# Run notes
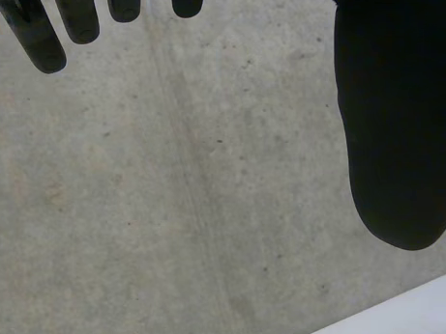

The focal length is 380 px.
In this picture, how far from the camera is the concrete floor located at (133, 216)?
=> 70 cm.
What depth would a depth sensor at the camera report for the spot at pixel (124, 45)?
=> 72 cm.
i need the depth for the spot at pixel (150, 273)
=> 70 cm.
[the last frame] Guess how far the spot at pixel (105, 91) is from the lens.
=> 70 cm.
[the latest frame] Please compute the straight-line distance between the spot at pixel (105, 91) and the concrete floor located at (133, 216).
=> 24 cm.
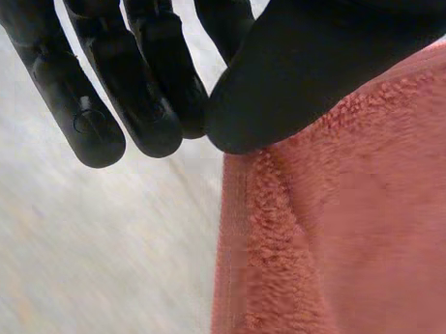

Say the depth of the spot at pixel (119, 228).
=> 68 cm.
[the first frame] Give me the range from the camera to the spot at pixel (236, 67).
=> 79 cm.
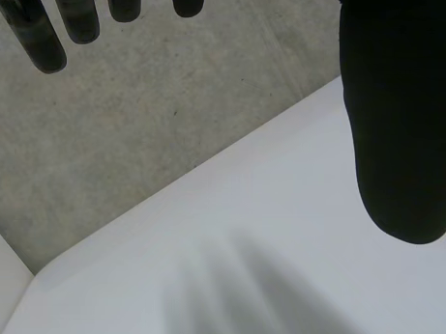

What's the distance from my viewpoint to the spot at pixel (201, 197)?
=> 53 cm.
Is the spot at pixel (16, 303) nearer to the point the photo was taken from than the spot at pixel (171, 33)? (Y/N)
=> Y.
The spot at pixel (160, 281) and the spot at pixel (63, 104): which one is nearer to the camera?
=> The spot at pixel (160, 281).
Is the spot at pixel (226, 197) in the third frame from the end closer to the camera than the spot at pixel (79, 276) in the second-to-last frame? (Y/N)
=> N.
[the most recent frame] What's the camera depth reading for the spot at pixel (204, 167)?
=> 64 cm.
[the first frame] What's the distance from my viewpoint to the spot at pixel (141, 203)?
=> 70 cm.
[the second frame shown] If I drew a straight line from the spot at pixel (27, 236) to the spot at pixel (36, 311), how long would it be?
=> 13 cm.
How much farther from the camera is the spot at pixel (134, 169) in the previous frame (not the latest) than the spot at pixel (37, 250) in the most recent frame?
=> 10 cm.
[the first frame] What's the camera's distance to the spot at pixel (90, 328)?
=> 65 cm.
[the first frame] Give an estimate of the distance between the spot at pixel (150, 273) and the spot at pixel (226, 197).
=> 20 cm.
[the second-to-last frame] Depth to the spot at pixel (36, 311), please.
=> 61 cm.
